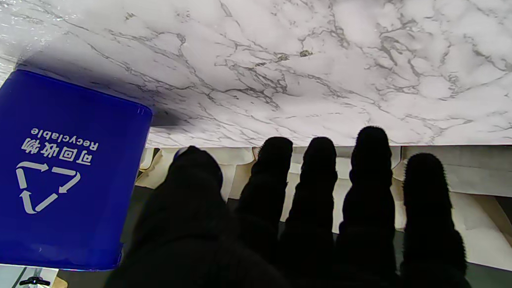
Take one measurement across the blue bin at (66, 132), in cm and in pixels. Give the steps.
Actual size ≈ 24.3 cm
Edge pixels: (33, 266), (74, 85)
Size in the image = √((74 - 33)² + (266 - 85)²) = 186 px
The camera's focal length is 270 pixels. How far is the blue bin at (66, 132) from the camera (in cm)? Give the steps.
Distance from the camera = focal length · actual size / size in the image = 270 · 24.3 / 186 = 35.3 cm
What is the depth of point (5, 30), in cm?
29.1
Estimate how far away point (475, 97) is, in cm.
28.4
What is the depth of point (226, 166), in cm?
86.8
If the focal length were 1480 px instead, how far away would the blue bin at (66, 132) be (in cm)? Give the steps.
Distance from the camera = focal length · actual size / size in the image = 1480 · 24.3 / 186 = 193.4 cm
